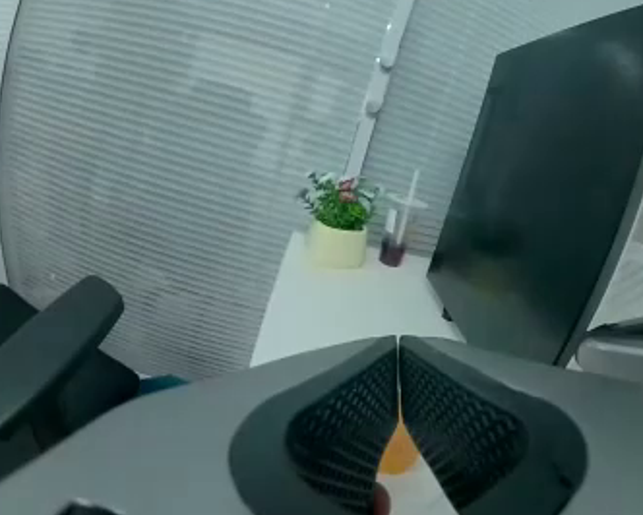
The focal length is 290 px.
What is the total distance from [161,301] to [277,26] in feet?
2.54

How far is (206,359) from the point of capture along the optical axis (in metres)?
0.93

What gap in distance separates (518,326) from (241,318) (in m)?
0.72

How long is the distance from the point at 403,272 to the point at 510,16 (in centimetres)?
69.3

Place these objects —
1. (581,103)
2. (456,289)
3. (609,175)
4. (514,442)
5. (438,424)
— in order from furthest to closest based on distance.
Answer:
(456,289) → (581,103) → (609,175) → (438,424) → (514,442)

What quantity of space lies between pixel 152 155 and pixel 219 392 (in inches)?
29.80

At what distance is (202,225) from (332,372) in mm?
726

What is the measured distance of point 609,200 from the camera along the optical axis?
172mm

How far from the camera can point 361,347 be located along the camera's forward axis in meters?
0.10

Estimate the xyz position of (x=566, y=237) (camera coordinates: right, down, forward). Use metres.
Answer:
(0.237, -0.009, 0.223)

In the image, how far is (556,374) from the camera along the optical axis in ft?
0.19

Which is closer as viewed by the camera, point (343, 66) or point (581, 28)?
point (581, 28)

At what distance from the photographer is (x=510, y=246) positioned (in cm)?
31.2

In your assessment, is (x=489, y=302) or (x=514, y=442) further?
(x=489, y=302)

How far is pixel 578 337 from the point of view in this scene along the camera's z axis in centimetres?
21.1

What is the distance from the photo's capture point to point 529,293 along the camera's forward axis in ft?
0.89

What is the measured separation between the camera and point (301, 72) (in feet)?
1.86

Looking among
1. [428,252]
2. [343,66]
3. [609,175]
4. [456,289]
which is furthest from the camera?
[428,252]

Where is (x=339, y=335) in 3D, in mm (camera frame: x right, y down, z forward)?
(23, 107, 407)

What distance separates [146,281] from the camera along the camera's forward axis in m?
0.82

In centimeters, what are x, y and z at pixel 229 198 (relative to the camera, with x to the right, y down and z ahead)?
(-22.3, -13.4, 70.4)

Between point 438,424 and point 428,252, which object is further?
point 428,252

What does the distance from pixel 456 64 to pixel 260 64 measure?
0.45 m
